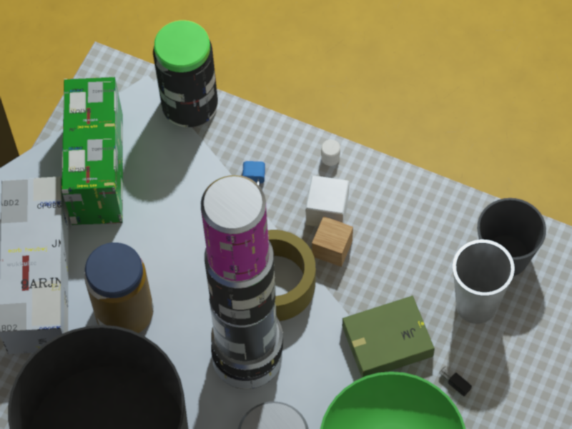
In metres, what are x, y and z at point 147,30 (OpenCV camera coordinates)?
(-0.250, -0.333, 3.144)

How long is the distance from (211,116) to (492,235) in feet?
1.295

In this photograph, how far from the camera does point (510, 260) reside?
2036 mm

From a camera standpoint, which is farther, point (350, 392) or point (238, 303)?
point (350, 392)

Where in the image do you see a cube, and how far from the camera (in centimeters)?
(332,241), 213.0 centimeters

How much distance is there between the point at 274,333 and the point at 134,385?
19.7 centimetres

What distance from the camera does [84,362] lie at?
207.7cm

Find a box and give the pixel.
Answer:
[33,263]

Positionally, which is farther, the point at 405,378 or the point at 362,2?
the point at 362,2

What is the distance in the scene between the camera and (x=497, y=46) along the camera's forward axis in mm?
3114

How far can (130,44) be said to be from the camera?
313.1 centimetres

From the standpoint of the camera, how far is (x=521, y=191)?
2980 mm

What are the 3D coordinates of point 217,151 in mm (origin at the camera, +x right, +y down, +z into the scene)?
(-88, -81, 2235)

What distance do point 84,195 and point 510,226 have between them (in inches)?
20.73

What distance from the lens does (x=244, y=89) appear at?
308.3 cm

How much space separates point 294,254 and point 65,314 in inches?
11.36

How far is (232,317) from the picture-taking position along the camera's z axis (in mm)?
1904

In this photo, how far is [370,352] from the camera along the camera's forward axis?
207.6 cm

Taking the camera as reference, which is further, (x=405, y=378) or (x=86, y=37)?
(x=86, y=37)
